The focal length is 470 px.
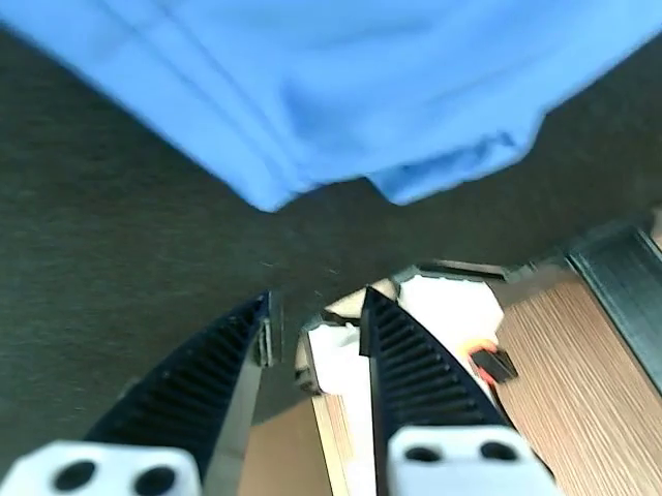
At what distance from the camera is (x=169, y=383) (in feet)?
0.309

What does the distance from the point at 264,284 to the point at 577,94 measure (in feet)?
0.427

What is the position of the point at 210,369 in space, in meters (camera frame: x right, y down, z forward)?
(-0.023, 0.027, 0.100)

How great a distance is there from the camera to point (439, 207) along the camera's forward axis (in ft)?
0.578

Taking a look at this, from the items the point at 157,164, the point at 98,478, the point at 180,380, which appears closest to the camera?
the point at 98,478

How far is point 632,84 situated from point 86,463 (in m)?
0.178

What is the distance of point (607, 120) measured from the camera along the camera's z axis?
16.0 centimetres

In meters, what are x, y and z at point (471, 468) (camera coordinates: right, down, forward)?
(0.024, 0.036, 0.074)

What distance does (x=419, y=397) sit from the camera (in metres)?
0.093

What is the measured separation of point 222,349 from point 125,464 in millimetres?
37

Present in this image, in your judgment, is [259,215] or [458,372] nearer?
[458,372]

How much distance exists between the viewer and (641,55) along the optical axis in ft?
0.466

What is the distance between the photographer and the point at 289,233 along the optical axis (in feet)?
0.566

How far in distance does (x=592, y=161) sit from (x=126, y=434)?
0.174 m

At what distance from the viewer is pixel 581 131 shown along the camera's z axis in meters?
0.162

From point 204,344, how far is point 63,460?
3.8cm

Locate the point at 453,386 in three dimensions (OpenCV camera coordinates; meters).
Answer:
(0.027, 0.029, 0.095)

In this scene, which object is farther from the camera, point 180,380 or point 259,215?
point 259,215

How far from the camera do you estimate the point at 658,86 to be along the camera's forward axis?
0.153 m

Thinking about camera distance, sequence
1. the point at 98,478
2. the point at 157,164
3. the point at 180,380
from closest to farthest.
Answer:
the point at 98,478, the point at 180,380, the point at 157,164

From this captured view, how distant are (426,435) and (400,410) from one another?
0.010 m

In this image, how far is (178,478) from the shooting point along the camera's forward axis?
7.2cm

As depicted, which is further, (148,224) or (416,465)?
(148,224)
